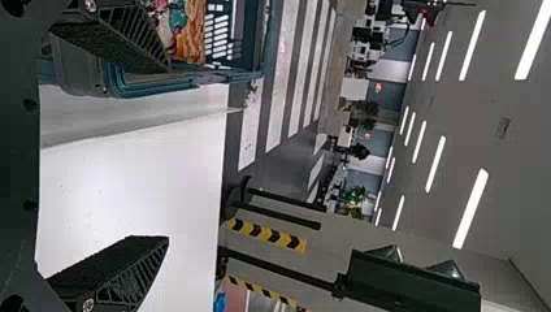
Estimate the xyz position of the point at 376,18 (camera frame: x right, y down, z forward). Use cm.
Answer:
(319.2, -432.2, 889.5)

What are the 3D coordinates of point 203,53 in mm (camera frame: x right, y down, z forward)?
(-102, -142, 396)

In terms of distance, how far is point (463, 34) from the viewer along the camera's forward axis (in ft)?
20.532

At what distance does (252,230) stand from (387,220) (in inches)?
333.68

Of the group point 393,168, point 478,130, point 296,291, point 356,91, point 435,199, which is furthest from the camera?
point 393,168

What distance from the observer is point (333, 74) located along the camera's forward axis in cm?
686.1

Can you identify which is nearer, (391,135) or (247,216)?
(247,216)

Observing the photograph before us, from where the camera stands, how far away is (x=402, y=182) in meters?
9.188

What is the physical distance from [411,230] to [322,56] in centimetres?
456.1

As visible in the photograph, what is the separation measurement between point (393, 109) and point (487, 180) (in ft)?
39.114

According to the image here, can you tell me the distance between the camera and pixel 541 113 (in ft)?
9.198

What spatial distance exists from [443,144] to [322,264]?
4615 millimetres

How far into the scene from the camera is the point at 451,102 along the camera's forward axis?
595.5 cm

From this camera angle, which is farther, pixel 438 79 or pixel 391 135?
pixel 391 135

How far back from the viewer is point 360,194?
12.003 meters

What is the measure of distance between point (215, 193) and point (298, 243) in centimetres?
202.4

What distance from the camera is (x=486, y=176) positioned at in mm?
3606

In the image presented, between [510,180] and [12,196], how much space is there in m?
4.001

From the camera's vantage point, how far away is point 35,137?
10.8 cm

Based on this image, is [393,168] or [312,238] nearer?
[312,238]

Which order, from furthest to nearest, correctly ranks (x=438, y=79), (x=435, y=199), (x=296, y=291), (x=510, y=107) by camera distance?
(x=438, y=79), (x=435, y=199), (x=510, y=107), (x=296, y=291)

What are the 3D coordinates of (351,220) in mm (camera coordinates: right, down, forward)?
(849, 736, 3154)

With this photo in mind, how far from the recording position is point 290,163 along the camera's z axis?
481.3cm
